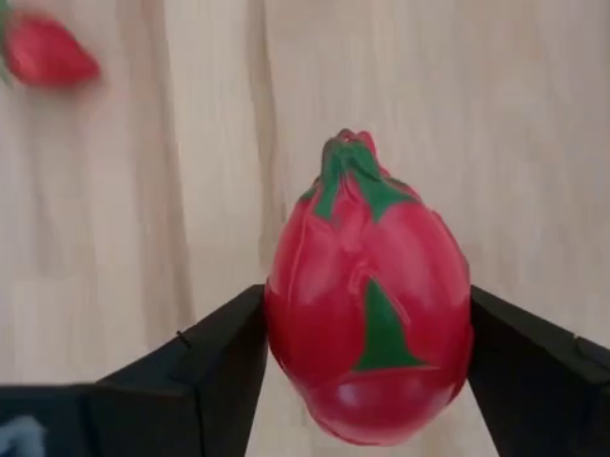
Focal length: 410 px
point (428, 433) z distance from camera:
0.172 m.
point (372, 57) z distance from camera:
0.180 m.
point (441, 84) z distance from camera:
0.175 m.
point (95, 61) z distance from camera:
0.200 m.
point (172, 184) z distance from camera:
0.192 m.
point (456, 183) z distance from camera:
0.173 m.
